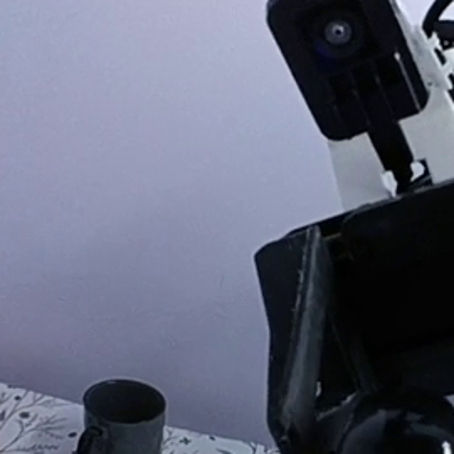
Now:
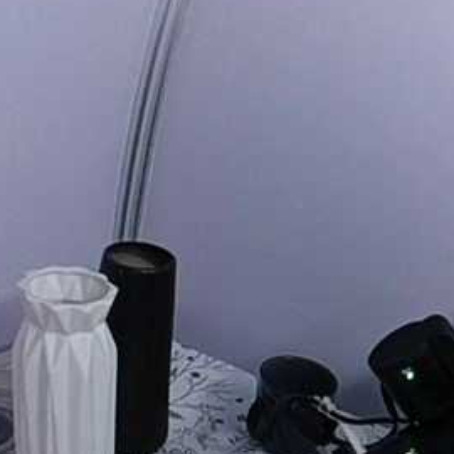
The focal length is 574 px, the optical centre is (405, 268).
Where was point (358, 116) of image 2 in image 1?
[152, 117]
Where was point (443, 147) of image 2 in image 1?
[241, 137]
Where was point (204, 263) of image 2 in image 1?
[17, 294]
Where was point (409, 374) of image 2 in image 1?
moved
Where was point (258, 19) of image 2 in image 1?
[44, 26]
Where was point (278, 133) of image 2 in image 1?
[73, 145]
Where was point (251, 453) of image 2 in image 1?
out of view
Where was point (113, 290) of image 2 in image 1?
out of view
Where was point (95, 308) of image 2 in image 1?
out of view
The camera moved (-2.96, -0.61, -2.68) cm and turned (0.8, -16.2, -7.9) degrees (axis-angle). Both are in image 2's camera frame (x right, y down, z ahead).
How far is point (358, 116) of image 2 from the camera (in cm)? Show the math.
Same point in image 1: (152, 117)
Lens distortion: too large to triangulate
Depth ≈ 70.2 cm
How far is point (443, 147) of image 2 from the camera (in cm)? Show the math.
Same point in image 1: (241, 137)
Lens distortion: too large to triangulate
Depth ≈ 69.0 cm
